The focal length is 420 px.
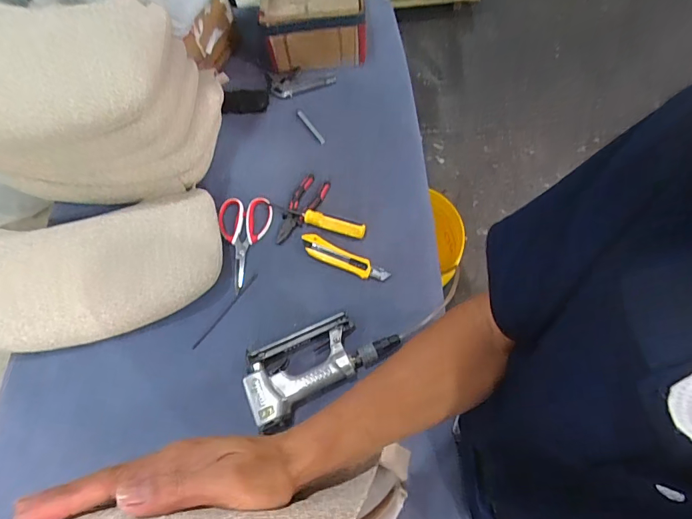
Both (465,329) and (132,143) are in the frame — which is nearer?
(465,329)

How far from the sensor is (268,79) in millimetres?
919

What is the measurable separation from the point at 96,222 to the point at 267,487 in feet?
2.234

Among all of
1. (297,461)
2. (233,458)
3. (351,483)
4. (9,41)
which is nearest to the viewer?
(233,458)

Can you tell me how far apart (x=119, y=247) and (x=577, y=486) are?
29.28 inches

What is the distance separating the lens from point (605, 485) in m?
0.252

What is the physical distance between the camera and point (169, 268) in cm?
72.0

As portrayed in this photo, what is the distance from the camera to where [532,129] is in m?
1.576

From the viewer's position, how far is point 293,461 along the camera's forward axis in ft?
0.963

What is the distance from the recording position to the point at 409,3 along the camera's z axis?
5.590 ft

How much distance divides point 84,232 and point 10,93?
0.239 metres

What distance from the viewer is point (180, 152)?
744 mm

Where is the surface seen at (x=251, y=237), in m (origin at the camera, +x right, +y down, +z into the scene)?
(-0.174, -0.040, 0.783)

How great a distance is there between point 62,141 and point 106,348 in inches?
13.85

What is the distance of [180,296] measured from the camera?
712 mm

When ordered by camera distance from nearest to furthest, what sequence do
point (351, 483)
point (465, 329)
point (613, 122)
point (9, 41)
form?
1. point (351, 483)
2. point (465, 329)
3. point (9, 41)
4. point (613, 122)

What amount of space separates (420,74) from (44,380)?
5.280ft

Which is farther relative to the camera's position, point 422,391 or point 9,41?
point 9,41

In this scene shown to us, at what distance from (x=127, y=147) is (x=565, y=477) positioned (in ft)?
2.402

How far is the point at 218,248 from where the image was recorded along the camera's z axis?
71.8 cm

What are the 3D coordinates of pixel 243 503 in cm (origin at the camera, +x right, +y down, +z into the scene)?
(-6.2, 14.6, 25.4)

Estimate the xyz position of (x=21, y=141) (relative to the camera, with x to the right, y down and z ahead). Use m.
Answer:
(-0.500, -0.182, 0.652)

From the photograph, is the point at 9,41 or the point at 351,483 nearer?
the point at 351,483
